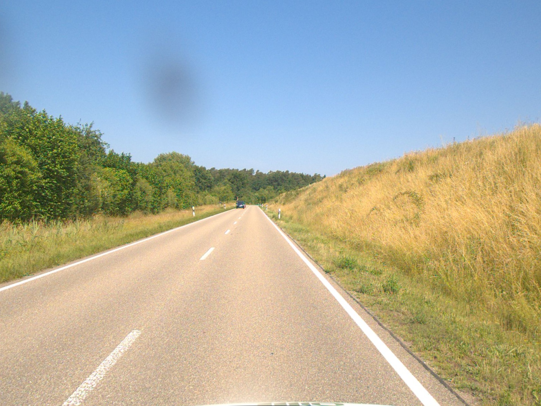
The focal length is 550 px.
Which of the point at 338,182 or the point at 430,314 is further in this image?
the point at 338,182

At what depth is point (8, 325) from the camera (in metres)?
6.62

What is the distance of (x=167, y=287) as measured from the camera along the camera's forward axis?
974 centimetres

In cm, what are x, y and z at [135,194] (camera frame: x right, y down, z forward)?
(-1431, -92, 5805)

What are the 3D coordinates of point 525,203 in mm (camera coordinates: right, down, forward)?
(5359, 11, 11476)

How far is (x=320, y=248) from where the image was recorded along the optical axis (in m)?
17.4

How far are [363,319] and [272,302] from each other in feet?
5.58

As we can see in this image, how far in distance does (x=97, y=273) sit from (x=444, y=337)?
7.57m

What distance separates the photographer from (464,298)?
8.92m

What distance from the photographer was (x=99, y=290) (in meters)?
9.27

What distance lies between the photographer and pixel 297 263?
548 inches

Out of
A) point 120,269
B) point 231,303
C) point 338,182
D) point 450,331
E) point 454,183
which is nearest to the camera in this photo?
point 450,331

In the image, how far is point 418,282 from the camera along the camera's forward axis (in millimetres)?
10911

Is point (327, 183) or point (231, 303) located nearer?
point (231, 303)

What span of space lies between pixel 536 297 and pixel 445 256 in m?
2.53

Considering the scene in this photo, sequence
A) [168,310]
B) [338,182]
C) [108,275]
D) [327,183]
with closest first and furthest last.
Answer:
[168,310], [108,275], [338,182], [327,183]

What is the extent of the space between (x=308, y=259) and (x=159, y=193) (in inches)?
2253

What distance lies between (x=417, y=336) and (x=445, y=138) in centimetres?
2802

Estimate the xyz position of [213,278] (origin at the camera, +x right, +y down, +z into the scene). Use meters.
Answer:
(-1.13, 1.44, 10.85)

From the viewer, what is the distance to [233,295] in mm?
9053

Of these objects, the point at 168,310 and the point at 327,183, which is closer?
the point at 168,310

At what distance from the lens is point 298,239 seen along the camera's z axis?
22.7 metres

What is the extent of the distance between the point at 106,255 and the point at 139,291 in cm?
618
